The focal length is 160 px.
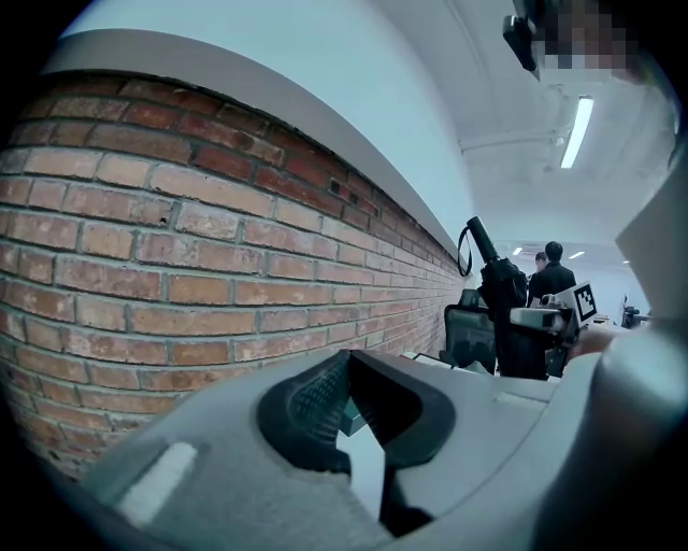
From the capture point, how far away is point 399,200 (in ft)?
1.773

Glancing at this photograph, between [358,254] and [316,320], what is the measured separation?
233 millimetres

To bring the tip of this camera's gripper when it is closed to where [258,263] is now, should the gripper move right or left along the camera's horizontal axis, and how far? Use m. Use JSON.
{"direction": "left", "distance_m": 0.180}

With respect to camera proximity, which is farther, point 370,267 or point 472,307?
point 472,307

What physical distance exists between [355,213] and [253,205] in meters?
0.293

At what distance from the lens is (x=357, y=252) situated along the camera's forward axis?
0.496 meters

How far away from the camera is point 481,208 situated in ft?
6.349

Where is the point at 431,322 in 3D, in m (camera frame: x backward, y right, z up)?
(-1.138, 0.663, -0.384)

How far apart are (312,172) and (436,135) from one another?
839 mm

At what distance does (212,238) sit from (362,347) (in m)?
0.543

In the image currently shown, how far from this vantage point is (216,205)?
0.232m

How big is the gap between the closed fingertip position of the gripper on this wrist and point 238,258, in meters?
0.274

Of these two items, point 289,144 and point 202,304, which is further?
point 289,144

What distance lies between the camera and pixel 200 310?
0.739ft

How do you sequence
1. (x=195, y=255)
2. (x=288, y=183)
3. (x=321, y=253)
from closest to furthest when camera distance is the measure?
(x=195, y=255), (x=288, y=183), (x=321, y=253)

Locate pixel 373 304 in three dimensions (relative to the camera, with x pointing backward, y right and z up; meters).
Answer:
(-0.575, 0.101, -0.114)

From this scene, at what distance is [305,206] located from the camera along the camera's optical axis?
36.1 centimetres

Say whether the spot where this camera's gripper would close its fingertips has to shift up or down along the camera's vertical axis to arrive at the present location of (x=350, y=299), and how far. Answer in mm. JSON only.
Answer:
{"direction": "down", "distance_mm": 29}

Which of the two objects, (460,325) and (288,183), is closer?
(288,183)

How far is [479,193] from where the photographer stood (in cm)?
182.0

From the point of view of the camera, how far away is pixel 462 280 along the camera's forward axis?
7.393 ft

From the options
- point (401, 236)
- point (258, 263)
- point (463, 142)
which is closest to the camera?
point (258, 263)

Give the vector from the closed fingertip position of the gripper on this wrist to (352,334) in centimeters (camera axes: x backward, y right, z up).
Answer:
(-39.5, 1.3, -14.6)

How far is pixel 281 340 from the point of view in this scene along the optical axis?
1.109ft

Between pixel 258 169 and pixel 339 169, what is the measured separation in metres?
0.229

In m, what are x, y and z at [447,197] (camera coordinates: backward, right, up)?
(-0.754, 0.557, 0.411)

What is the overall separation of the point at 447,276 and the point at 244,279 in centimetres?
162.0
